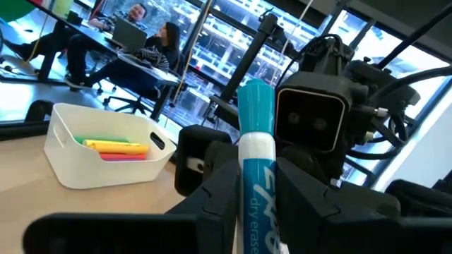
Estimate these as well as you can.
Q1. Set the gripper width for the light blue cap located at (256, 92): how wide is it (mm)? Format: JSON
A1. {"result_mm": 16}

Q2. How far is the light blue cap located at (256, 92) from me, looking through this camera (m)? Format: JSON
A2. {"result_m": 0.103}

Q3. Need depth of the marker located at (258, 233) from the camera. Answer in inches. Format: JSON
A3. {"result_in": 3.4}

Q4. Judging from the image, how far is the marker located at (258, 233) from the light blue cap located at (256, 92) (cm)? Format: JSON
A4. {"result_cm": 5.9}

